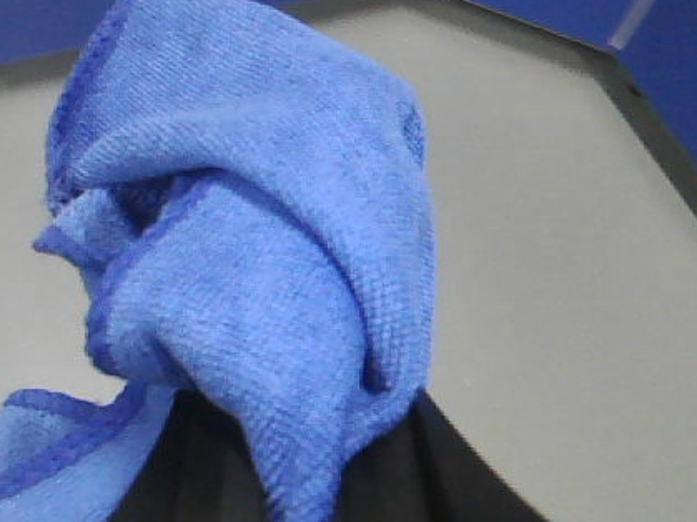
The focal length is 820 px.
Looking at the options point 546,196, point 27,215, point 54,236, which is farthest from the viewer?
point 546,196

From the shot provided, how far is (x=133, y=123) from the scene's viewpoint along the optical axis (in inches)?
4.31

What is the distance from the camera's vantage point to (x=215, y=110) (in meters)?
0.11

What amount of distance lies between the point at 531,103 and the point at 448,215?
294 mm

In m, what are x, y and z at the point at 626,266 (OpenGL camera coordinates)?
(0.430, -0.008, -1.317)

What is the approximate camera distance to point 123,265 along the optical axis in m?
0.10

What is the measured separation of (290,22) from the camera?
13.1cm

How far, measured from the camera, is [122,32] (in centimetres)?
13.1

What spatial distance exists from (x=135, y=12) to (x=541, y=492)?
1.09 m

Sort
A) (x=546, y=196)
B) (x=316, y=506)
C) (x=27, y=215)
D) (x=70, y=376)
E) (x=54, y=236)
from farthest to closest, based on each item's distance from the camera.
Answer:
(x=546, y=196)
(x=27, y=215)
(x=70, y=376)
(x=54, y=236)
(x=316, y=506)

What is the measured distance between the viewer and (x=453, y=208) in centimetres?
132.6

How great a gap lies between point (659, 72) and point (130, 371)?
1.42 meters

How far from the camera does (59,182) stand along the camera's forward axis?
0.12 m

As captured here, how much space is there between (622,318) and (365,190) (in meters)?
1.24

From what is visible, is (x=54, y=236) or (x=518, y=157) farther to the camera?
(x=518, y=157)

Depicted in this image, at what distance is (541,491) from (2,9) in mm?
1022

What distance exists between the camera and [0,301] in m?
1.14

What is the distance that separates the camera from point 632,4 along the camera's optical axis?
137.8cm

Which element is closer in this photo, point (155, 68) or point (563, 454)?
point (155, 68)

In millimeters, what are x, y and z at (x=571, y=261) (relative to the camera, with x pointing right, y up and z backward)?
(345, 0, -1307)

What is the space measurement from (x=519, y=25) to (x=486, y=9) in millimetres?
69

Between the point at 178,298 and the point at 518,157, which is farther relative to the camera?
the point at 518,157

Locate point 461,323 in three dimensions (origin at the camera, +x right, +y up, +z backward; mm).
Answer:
(165, -91, -1227)
